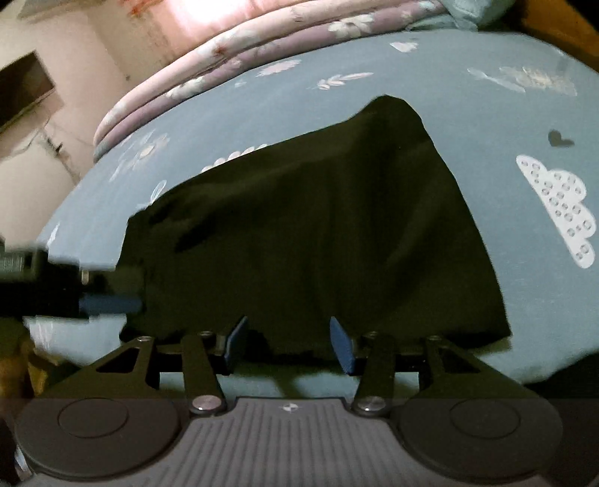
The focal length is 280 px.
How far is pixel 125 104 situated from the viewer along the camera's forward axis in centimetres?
105.8

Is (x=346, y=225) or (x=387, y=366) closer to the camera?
(x=387, y=366)

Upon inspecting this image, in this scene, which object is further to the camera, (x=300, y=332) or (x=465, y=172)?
(x=465, y=172)

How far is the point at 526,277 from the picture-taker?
0.471 feet

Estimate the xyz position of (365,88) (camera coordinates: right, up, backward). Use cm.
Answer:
(12.6, 29.4, -40.7)

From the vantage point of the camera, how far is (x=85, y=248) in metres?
0.452

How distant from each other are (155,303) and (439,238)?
8.36 inches

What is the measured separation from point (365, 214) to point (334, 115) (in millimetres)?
276

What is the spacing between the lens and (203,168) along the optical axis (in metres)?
0.419

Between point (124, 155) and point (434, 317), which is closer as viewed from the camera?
point (434, 317)

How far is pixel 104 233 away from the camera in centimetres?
44.4

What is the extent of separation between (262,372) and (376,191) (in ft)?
0.477

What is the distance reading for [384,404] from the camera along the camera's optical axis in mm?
56

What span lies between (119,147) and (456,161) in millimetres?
1293

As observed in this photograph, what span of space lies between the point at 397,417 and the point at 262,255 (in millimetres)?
151

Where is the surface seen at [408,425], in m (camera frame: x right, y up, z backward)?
(0.024, -0.035, -0.047)

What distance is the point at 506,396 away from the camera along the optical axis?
4.8cm

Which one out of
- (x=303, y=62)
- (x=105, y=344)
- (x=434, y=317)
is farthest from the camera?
(x=303, y=62)

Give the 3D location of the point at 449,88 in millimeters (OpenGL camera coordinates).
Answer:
(241, 261, -322)

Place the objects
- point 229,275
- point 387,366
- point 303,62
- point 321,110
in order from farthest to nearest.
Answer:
1. point 303,62
2. point 321,110
3. point 229,275
4. point 387,366

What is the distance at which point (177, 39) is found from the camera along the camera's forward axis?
185.5cm

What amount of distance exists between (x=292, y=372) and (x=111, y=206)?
56.8 centimetres

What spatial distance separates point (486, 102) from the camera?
0.274 m
